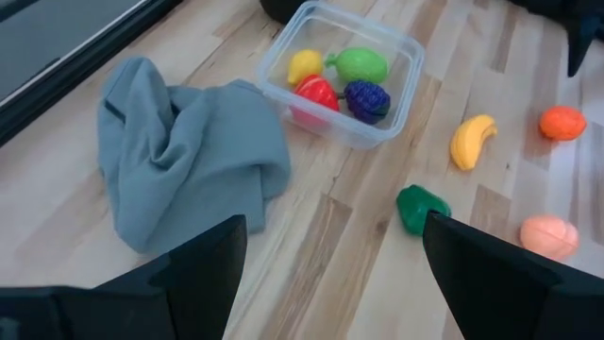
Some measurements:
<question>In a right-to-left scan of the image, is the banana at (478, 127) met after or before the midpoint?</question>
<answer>before</answer>
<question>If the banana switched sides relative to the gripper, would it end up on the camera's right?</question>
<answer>no</answer>
